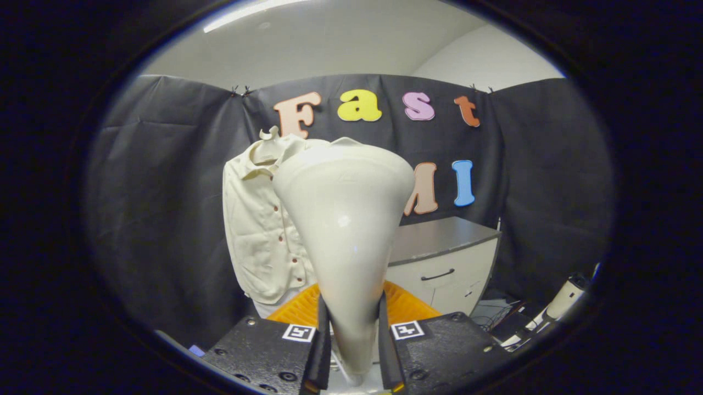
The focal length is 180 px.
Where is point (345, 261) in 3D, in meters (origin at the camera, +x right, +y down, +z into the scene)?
(-0.006, 0.039, 0.096)

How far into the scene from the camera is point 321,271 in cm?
10.1

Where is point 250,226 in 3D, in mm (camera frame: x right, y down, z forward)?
(-320, 85, 459)

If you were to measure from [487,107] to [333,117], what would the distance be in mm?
1074

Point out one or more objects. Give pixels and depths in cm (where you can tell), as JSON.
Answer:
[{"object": "shirt", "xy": [258, 231], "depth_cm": 46.2}, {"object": "garment steamer", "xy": [346, 219]}, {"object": "grey cabinet", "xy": [445, 263], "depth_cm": 42.9}]

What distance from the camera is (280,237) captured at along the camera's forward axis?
0.47 m

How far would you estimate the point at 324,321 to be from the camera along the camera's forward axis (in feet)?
0.25

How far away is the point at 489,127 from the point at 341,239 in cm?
130.0

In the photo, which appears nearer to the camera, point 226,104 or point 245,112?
point 226,104

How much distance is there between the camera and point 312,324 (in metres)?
0.07

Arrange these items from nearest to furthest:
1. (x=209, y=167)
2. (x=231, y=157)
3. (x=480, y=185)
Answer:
(x=209, y=167)
(x=231, y=157)
(x=480, y=185)

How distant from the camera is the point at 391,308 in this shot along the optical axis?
8.8 centimetres

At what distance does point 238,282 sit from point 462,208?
1.24 m

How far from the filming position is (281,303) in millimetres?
462

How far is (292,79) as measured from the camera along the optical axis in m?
0.78

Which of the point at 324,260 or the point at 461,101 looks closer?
the point at 324,260

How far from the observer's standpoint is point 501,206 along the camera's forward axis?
0.89 metres

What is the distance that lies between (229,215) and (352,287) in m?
0.54
